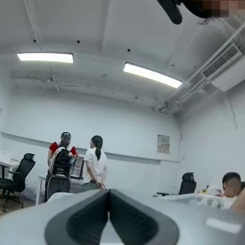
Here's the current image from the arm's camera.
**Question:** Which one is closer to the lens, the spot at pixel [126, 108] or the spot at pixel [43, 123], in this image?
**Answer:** spot at pixel [43, 123]

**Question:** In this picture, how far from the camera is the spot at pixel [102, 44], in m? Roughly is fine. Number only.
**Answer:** 1.9

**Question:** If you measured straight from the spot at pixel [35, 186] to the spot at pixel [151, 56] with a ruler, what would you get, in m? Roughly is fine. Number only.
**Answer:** 3.9

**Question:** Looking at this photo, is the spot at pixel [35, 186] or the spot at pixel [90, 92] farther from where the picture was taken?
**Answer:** spot at pixel [90, 92]

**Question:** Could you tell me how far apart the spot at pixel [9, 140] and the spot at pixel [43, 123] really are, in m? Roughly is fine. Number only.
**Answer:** 1.2

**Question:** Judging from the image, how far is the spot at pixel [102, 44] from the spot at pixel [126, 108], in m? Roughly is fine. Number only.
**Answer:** 1.7

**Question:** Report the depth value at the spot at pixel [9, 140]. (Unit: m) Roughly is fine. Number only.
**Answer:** 2.0

